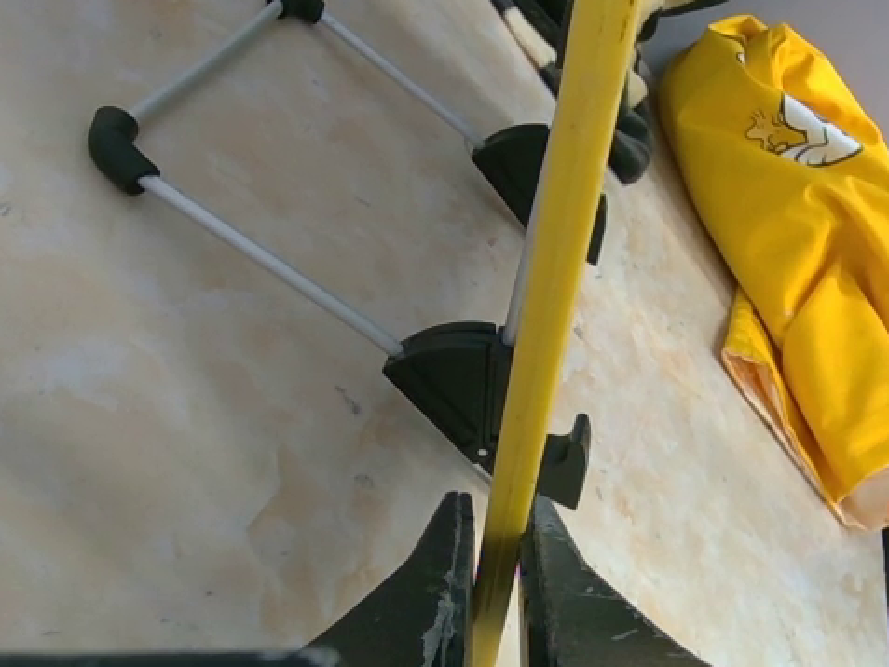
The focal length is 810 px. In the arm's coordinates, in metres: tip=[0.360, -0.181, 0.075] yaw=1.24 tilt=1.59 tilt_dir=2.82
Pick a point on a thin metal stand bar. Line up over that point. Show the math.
Thin metal stand bar: at (151, 183)
Spot straight below the gripper: (311, 639)
Error right in the image ≈ -0.073 m
Error up in the image ≈ 0.102 m
Image right, in the arm's axes = (cos(yaw), sin(yaw)) = (cos(1.24), sin(1.24)) = (0.325, 0.946)
Image up, in the arm's axes = (-sin(yaw), cos(yaw)) = (-0.946, 0.325)
Move = error right × image right + error up × image up = -0.073 × (0.325, 0.946) + 0.102 × (-0.946, 0.325) = (-0.120, -0.036) m
New position = tip + move = (0.360, -0.181) + (-0.120, -0.036) = (0.240, -0.217) m
Length of the move = √((-0.120)² + (-0.036)²) = 0.125 m
Already lined up (within 0.02 m)? 0.125 ≥ 0.02, so no
